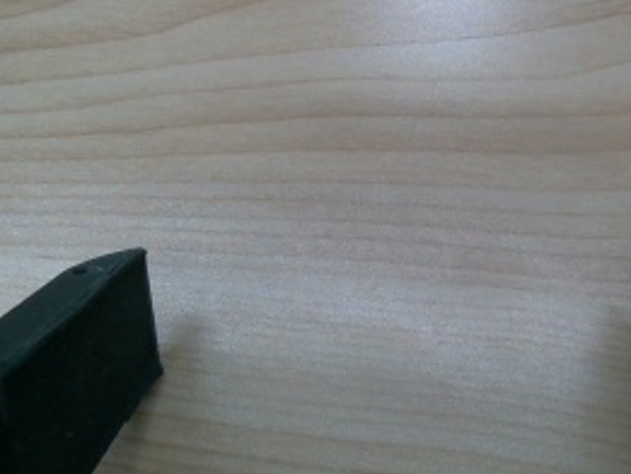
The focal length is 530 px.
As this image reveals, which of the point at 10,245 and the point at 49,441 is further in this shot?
the point at 10,245

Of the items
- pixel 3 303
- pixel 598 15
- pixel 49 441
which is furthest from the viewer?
pixel 598 15

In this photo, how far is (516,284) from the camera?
0.336 feet

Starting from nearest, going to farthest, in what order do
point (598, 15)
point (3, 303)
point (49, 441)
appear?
point (49, 441) → point (3, 303) → point (598, 15)

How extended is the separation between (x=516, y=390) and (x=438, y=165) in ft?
0.166

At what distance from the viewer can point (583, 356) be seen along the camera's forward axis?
9.5cm

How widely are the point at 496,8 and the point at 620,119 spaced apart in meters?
0.045

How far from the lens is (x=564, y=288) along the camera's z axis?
0.331ft

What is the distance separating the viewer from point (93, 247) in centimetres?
11.3

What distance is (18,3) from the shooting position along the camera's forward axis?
5.88 inches

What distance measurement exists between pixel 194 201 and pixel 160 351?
1.29 inches

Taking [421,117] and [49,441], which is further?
[421,117]

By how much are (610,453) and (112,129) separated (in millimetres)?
124

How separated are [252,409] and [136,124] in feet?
0.237

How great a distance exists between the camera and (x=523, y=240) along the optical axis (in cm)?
10.6

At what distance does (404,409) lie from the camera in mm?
94

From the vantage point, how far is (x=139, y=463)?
94 millimetres

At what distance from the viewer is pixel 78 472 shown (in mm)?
69

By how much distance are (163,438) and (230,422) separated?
0.040 feet

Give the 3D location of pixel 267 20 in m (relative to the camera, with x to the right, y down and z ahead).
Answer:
(-0.012, -0.057, 0.140)

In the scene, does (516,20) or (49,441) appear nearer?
(49,441)

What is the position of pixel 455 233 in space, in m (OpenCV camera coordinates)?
(0.030, -0.001, 0.108)

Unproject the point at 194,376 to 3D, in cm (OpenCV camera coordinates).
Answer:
(-2.2, 2.6, 10.0)
